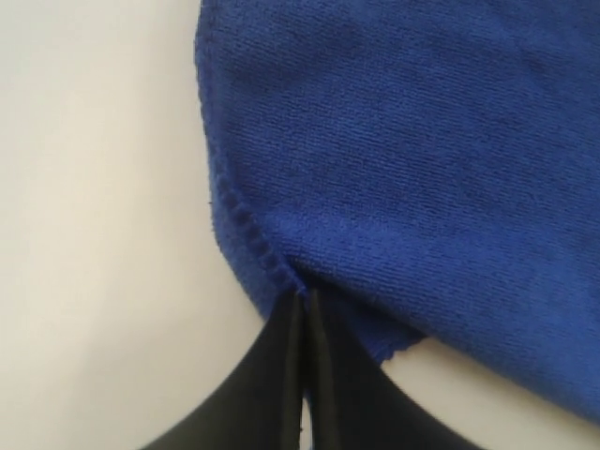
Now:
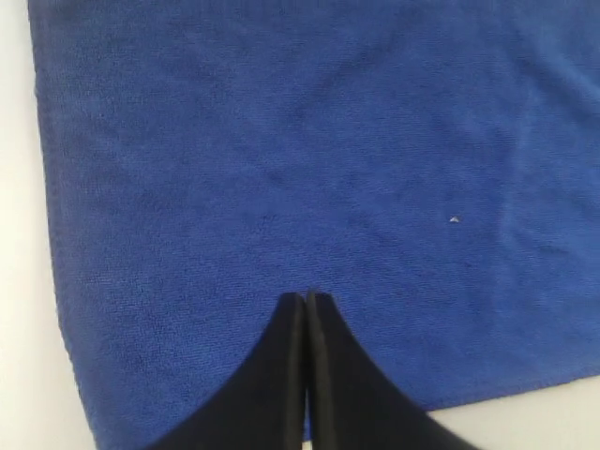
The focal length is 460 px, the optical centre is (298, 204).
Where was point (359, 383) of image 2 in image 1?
on the gripper
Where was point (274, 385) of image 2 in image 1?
on the gripper
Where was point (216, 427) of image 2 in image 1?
on the gripper
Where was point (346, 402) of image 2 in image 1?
on the gripper
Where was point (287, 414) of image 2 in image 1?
on the gripper
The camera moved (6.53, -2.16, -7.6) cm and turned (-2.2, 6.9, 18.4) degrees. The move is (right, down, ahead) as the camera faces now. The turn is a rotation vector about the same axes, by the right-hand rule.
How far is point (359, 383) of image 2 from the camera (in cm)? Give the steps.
In image 1: it moves with the camera, so can't triangulate
Depth ≈ 7.6 cm
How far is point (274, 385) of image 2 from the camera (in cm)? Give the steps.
In image 1: it moves with the camera, so can't triangulate
Depth ≈ 7.6 cm
